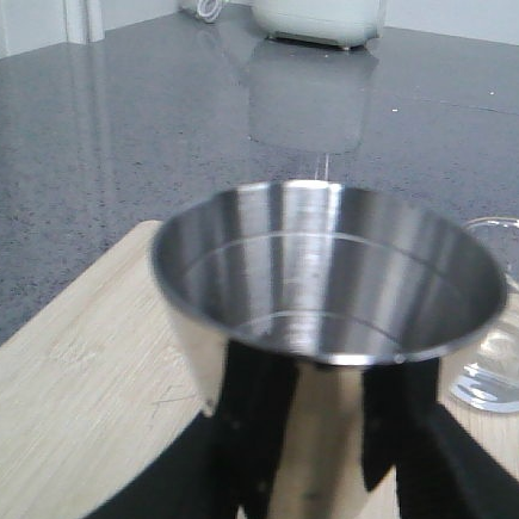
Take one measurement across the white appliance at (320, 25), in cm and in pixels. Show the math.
True span ≈ 19.9 cm
Edge pixels: (259, 25), (383, 25)
Span in the image = 383 - 259 = 124 px
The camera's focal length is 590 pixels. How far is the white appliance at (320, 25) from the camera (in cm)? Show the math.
Distance = focal length × true span / span in the image = 590 × 19.9 / 124 = 94.7 cm
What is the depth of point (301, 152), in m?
0.507
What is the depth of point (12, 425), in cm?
19.3
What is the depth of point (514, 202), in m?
0.463
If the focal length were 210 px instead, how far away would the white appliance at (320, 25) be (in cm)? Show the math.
Distance = focal length × true span / span in the image = 210 × 19.9 / 124 = 33.7 cm
